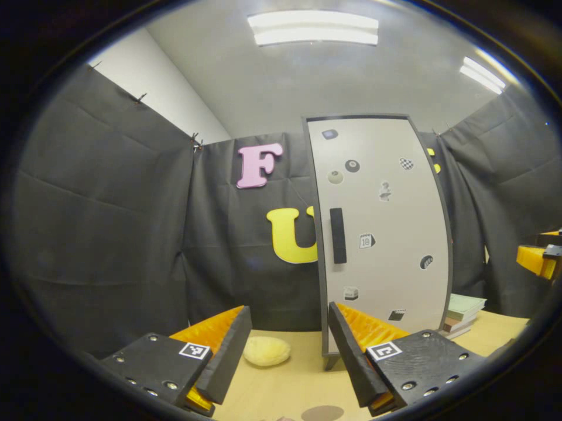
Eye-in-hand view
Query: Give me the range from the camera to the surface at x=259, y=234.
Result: 92.8 centimetres.
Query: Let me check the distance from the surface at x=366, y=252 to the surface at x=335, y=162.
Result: 28.9 centimetres.
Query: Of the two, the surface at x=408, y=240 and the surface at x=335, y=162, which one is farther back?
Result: The surface at x=335, y=162.
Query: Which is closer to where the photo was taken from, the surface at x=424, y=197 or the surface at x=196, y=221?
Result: The surface at x=424, y=197.
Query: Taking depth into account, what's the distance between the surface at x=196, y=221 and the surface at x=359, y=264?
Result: 88.5 centimetres.
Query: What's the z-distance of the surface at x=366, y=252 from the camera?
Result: 40.9 centimetres.
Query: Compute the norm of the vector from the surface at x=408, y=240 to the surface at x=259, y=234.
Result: 69.5 centimetres.
